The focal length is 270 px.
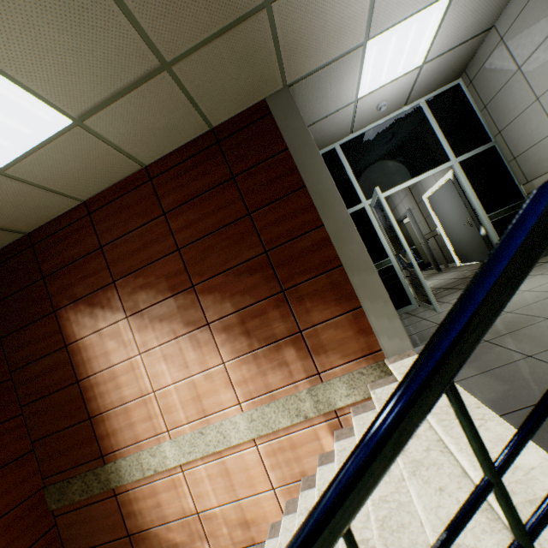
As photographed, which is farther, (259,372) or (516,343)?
(259,372)

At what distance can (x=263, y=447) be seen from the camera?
10.3 feet

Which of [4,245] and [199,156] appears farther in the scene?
[4,245]

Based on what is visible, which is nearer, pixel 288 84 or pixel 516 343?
pixel 516 343

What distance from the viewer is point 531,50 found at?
3447 mm

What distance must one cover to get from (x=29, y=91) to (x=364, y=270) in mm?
3343

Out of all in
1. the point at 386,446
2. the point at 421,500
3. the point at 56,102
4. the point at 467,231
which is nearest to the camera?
the point at 386,446

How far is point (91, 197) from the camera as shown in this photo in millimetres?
3701

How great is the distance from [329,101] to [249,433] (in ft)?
14.5

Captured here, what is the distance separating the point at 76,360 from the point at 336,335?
3409 millimetres

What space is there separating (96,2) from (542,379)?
3.63m

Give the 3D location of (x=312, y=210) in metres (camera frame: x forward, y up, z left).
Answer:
(3.14, 0.73, -0.45)

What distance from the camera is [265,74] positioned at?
2949 mm

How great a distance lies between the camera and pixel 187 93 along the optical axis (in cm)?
279

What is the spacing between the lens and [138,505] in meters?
3.40

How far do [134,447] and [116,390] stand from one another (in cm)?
75

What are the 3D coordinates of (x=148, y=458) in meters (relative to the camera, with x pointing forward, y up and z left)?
(3.37, -2.27, 1.54)

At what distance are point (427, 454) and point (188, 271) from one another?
2871 millimetres

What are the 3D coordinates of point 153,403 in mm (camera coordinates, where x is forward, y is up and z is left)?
(3418, -1618, 1501)

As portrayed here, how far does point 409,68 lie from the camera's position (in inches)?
153

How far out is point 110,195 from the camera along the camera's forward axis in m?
3.65

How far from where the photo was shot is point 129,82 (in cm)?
243

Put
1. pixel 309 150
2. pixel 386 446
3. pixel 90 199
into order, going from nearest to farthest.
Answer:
pixel 386 446
pixel 309 150
pixel 90 199
